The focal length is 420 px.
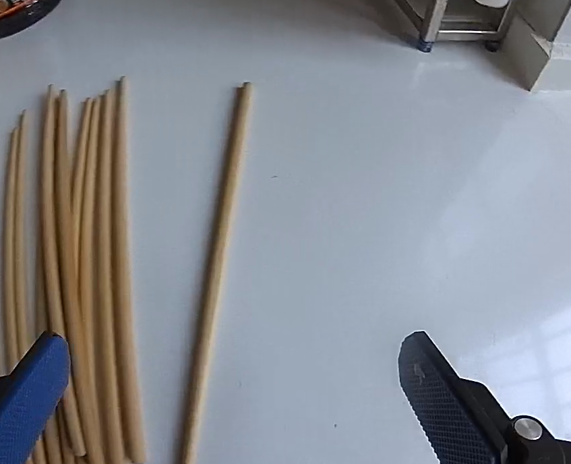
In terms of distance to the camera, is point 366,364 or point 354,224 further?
point 354,224

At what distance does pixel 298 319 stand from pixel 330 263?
0.03 meters

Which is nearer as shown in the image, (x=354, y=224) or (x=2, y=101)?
(x=354, y=224)

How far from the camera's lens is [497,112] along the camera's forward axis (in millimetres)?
266

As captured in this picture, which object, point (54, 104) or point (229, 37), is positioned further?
point (229, 37)

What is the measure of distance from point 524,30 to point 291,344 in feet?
0.96

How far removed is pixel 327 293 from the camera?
203 mm

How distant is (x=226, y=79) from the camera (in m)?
0.26

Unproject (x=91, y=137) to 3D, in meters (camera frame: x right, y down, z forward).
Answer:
(-0.119, -0.059, 0.233)

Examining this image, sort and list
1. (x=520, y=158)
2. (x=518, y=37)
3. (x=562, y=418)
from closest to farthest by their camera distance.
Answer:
(x=562, y=418) < (x=520, y=158) < (x=518, y=37)

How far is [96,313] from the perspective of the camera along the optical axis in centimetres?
18.7

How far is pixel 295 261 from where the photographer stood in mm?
209

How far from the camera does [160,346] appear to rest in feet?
0.61

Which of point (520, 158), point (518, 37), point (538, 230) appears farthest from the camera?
point (518, 37)

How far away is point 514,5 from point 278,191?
0.25 meters

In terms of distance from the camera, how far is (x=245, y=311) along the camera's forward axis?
196 millimetres

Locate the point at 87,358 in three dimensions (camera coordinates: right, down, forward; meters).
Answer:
(-0.092, 0.061, 0.174)

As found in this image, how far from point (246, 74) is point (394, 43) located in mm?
121

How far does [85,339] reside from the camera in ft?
0.58

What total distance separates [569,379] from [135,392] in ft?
0.76

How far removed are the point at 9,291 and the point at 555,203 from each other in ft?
1.10

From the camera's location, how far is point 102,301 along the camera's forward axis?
188 millimetres

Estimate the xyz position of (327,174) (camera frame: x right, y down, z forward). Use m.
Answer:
(0.024, -0.032, 0.234)
